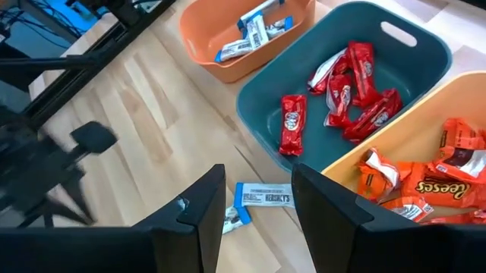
[request] Should the jaws be shifted right to match up with the teal bin at column 411, row 67? (Y/N)
[reply] Y.
[request] Gripper needs to go left or right to reach the orange bin at column 209, row 17?
[reply] left
[request] What forward advance puts the fingertips level with the orange bin at column 209, row 17? (in centimetres)
[reply] 38.5
[request] Should the arm shift up or down, in the image from its camera, to be aimed at the teal bin at column 411, row 67?
[reply] up
[request] Vertically, in the tool's frame, how far is it from the tool tip's line to the orange bin at column 209, row 17? (in centimetres) Positive means up.
[reply] 9.8
